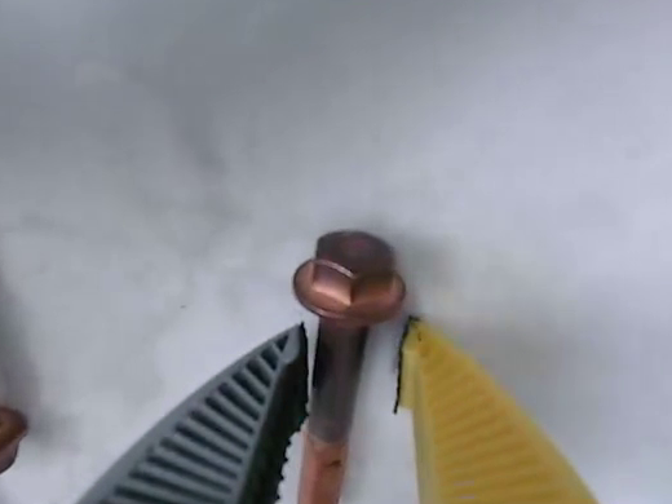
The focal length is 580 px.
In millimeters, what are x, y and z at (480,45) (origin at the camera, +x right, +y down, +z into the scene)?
(25, -36, 101)

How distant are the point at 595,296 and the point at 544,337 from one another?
1.5 cm

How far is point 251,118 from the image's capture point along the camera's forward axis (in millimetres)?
118

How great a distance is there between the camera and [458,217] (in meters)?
0.119

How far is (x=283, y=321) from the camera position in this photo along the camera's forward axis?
0.453 ft

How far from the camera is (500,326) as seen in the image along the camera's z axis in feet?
0.420

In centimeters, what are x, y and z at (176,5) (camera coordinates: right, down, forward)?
(-3.0, -4.6, 11.1)

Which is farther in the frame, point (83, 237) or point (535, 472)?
point (83, 237)

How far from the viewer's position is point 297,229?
0.416 ft

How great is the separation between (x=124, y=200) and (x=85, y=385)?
5.8 centimetres

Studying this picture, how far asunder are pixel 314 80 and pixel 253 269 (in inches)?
1.77

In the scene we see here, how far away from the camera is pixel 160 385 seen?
15.4 cm

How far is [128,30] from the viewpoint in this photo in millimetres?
114

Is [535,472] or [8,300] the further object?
[8,300]

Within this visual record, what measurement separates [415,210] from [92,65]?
0.234 feet

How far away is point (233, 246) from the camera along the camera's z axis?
132 millimetres

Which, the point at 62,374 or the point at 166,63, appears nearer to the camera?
the point at 166,63

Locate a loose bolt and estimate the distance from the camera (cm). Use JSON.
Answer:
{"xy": [346, 284], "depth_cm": 10.8}
